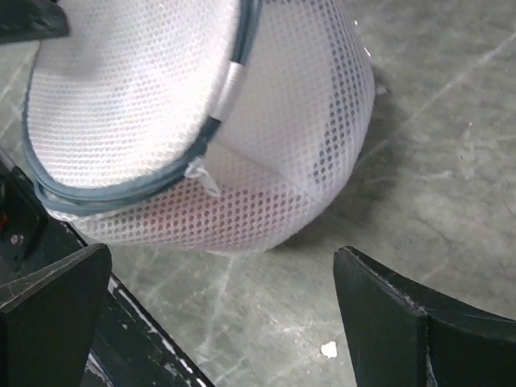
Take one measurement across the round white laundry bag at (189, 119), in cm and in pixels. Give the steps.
True size ≈ 18.5 cm
Opposite edges: (25, 119), (369, 119)
Size in the image = 369 - 25 = 344 px
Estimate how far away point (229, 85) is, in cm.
15.4
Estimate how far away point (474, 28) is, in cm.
22.2
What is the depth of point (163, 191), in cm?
16.8
